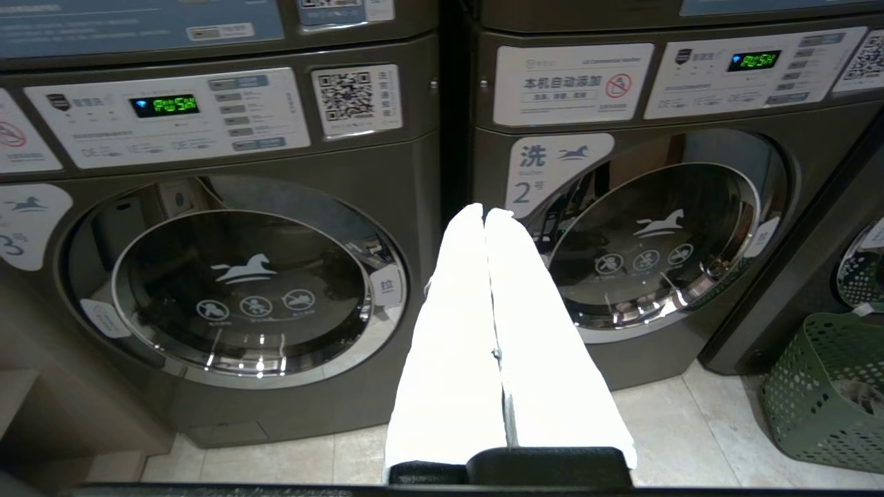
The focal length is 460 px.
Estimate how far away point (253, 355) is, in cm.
89.6
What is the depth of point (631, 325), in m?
1.019
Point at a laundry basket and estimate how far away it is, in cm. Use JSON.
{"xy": [827, 432], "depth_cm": 103.8}
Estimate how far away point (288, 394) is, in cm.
102.8
